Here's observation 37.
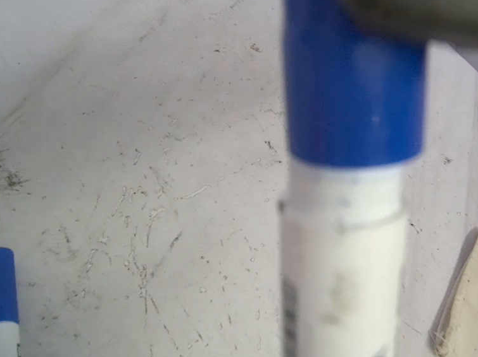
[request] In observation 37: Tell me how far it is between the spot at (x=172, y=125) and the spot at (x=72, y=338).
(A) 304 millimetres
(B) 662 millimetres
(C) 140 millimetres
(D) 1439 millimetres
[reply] (C)
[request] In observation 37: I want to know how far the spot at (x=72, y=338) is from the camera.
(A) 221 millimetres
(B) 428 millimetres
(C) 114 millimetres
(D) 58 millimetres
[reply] (A)
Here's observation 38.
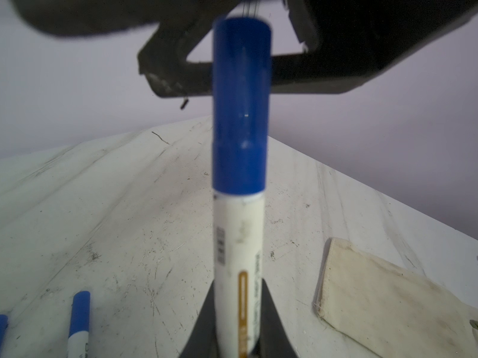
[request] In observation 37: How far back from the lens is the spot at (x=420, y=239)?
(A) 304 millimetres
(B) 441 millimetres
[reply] (A)
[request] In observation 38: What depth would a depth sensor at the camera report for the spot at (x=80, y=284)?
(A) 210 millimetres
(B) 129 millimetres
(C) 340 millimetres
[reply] (A)
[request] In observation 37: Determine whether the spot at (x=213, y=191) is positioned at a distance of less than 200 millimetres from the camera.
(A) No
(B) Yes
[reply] (A)
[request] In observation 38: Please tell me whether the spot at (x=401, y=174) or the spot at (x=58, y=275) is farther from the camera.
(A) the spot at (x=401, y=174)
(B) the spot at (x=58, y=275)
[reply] (A)
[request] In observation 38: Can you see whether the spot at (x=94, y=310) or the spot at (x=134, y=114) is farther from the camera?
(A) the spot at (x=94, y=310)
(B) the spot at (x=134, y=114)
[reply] (B)
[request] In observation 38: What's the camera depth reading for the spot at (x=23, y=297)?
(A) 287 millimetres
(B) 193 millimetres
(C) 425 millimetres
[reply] (B)
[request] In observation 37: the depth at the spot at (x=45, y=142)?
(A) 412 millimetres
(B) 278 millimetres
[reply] (B)
